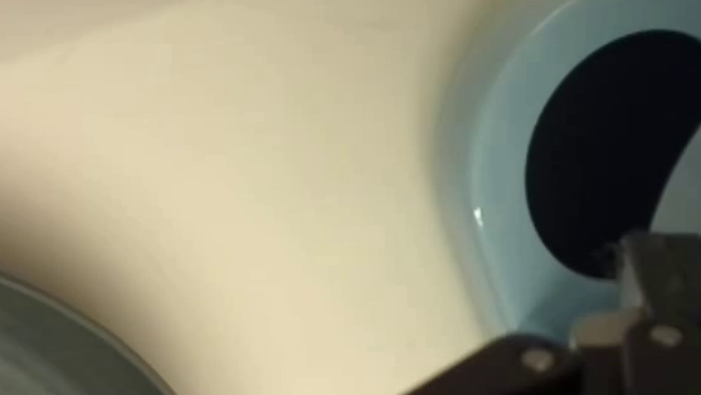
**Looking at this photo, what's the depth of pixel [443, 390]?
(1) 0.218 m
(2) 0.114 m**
(2)

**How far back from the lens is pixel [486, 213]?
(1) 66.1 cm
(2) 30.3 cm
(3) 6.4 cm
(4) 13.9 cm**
(2)

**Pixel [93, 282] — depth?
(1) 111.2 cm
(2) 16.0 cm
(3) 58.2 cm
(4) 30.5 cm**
(4)

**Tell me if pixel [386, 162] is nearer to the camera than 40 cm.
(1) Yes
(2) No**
(1)

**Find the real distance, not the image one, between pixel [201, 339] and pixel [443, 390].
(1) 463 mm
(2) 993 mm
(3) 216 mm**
(3)

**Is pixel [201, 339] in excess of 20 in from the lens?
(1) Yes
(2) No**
(2)

